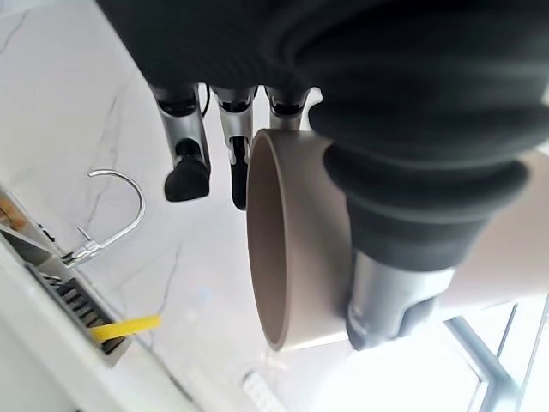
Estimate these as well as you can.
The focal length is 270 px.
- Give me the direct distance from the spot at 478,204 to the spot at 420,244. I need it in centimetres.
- About 1.4 centimetres, straight-line.
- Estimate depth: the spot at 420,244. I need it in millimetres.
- The spot at 420,244 sits about 61 millimetres away.
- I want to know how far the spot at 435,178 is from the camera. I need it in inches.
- 2.1 inches or so.
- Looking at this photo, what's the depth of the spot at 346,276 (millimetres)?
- I'd estimate 95 millimetres.
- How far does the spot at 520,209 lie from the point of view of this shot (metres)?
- Its depth is about 0.111 metres.
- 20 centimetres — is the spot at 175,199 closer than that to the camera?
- yes
